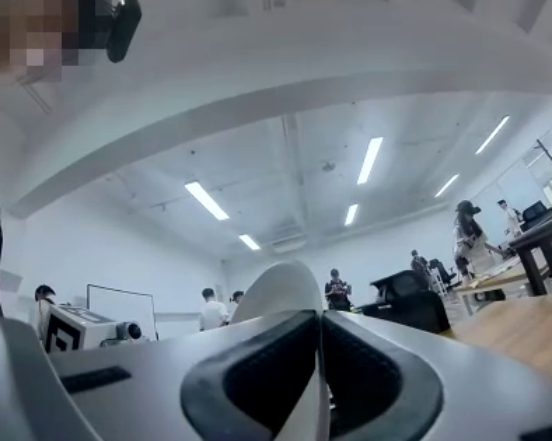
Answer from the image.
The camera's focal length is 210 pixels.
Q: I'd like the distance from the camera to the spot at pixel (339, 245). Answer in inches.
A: About 251.5 in.
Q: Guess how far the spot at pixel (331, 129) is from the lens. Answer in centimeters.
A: I'd estimate 350.9 cm.
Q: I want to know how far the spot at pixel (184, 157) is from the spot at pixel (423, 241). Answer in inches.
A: Somewhere around 270.1 in.
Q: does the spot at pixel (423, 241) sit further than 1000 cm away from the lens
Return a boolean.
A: false
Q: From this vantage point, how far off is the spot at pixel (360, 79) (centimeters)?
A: It's about 109.8 cm away.
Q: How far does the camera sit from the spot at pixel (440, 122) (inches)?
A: Estimated at 143.9 in.
